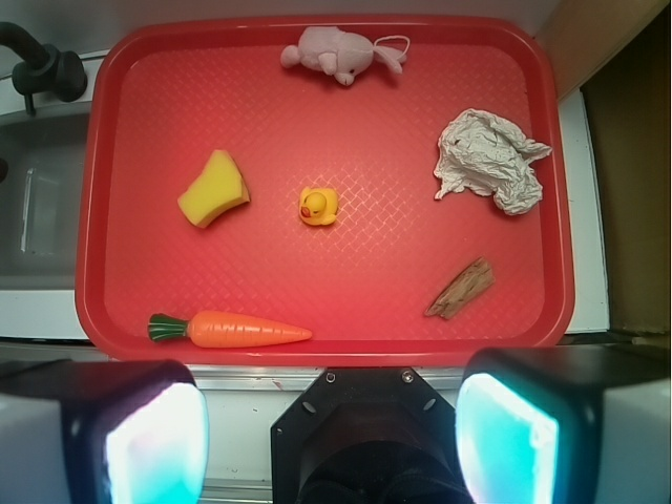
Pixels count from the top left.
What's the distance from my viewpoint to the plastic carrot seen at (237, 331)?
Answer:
27.0 cm
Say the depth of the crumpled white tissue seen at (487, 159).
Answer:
27.0 cm
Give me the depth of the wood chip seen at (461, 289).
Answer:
28.4 cm
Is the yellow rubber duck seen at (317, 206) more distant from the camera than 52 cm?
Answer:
No
